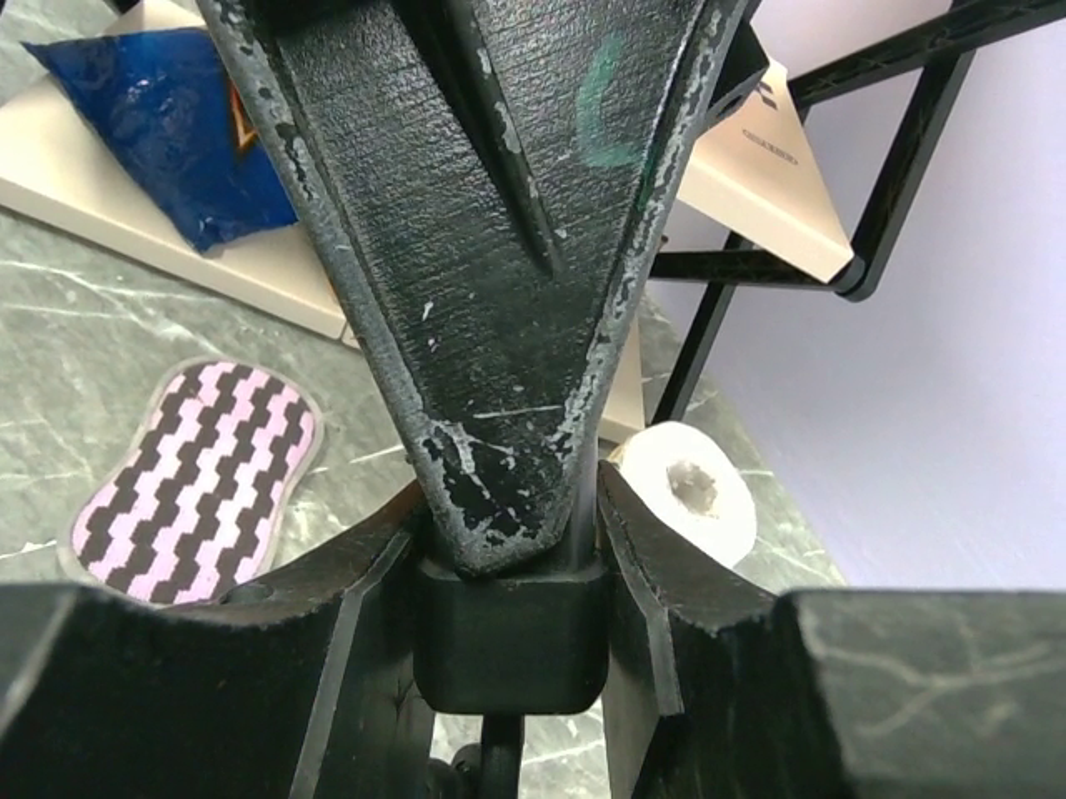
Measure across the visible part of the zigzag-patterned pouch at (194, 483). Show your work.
Physical size: about 8.3 cm
Endpoints: (127, 452), (278, 523)
Apparent size = sqrt((278 - 127)^2 + (523 - 452)^2) = 167 px
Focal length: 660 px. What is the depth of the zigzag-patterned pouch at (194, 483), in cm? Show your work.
Depth = focal length * physical size / apparent size = 660 * 8.3 / 167 = 32.8 cm
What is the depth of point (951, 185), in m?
0.48
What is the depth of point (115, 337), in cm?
37.4
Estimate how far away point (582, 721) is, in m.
0.39
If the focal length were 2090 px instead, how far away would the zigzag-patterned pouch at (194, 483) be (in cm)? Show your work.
Depth = focal length * physical size / apparent size = 2090 * 8.3 / 167 = 103.9 cm
